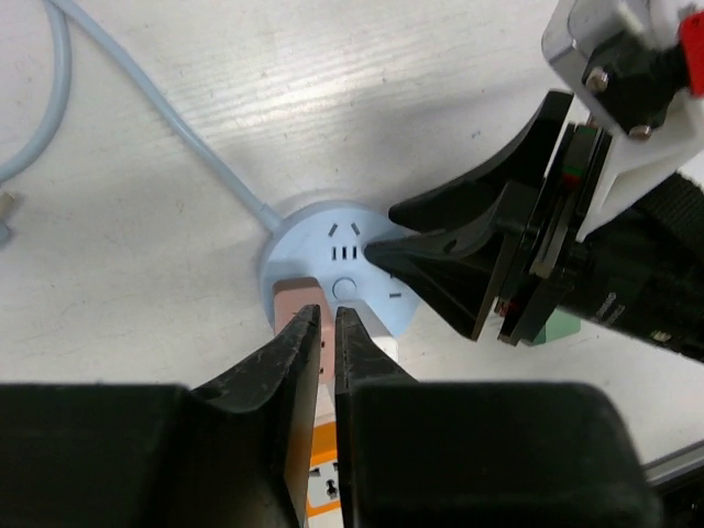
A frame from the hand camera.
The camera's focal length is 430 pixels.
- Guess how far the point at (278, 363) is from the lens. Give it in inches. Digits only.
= 3.7
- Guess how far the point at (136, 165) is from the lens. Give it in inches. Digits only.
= 9.8
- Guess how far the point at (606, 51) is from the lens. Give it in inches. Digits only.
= 4.3
